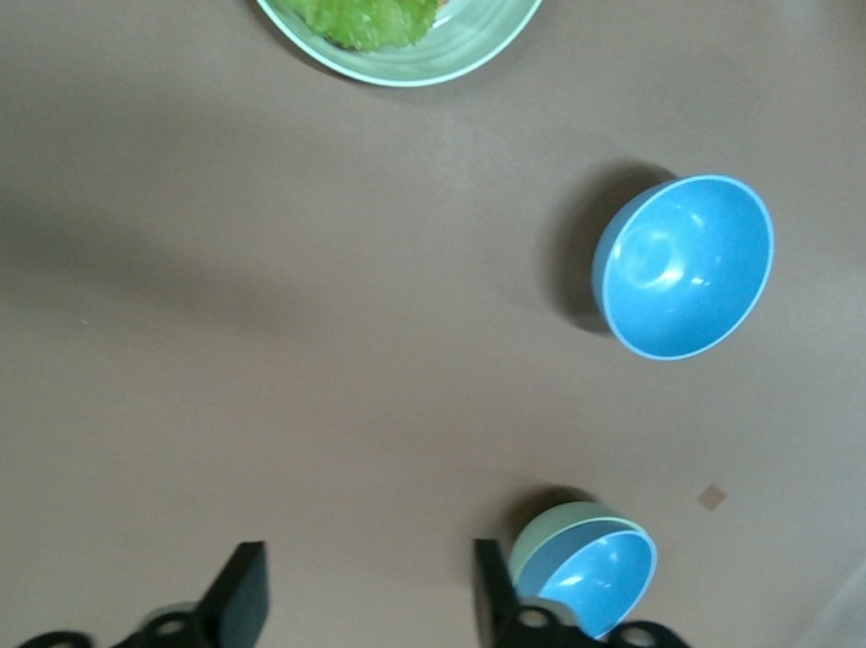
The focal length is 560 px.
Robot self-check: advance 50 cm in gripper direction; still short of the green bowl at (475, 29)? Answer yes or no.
no
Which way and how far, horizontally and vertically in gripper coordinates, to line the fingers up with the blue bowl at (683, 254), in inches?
8.9 in to the right, 4.6 in up
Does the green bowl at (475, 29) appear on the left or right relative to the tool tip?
right
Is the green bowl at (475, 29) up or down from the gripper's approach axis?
up
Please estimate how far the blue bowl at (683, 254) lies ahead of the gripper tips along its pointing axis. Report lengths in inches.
roughly 11.2 in
